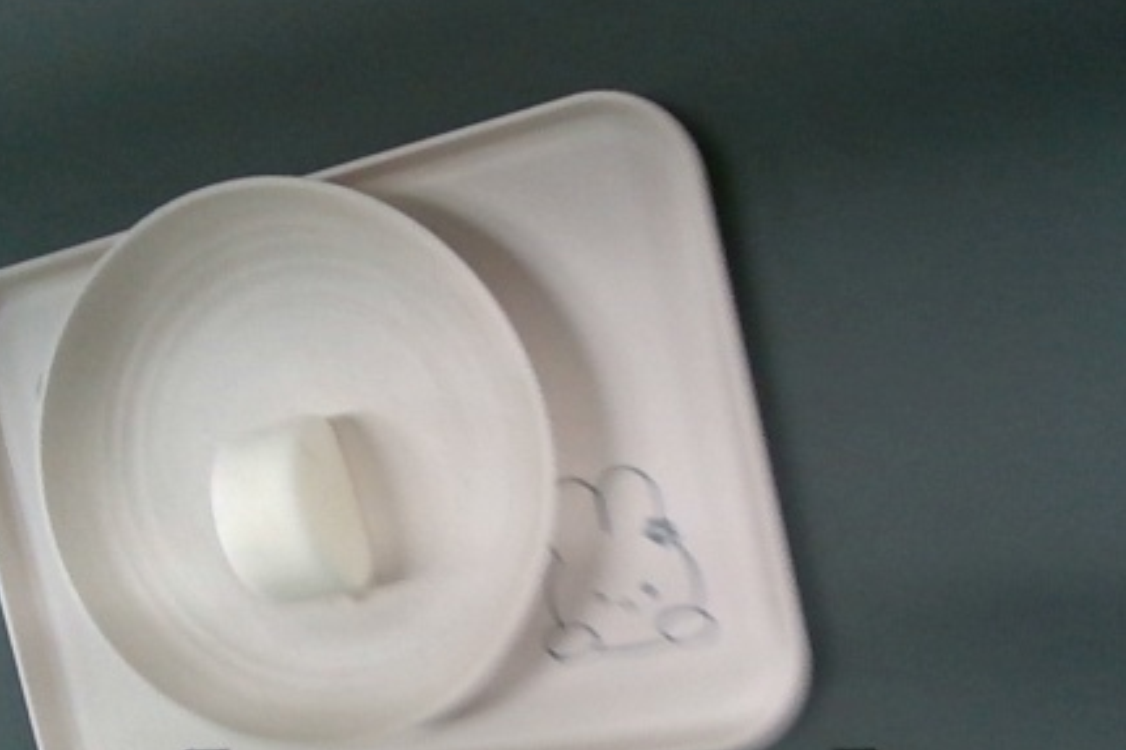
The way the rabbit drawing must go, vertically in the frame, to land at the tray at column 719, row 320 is up.
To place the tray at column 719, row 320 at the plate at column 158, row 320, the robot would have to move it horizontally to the left in the image.
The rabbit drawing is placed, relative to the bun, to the right in this shot.
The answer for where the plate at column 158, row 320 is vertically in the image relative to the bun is up.
